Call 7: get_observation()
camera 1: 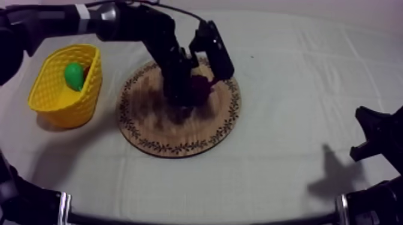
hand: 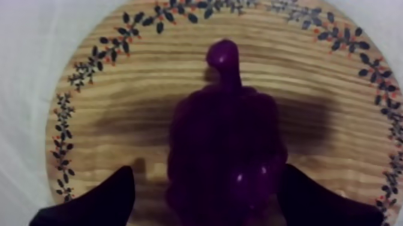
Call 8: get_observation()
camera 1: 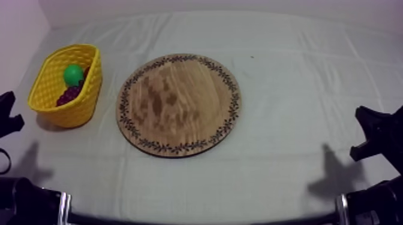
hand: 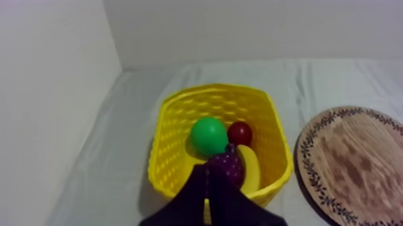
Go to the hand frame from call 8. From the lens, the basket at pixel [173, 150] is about 377 mm away.
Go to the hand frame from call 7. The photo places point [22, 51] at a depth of 184 mm.
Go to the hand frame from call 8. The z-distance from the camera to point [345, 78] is 521 mm.
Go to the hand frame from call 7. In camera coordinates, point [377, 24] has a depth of 122 mm.
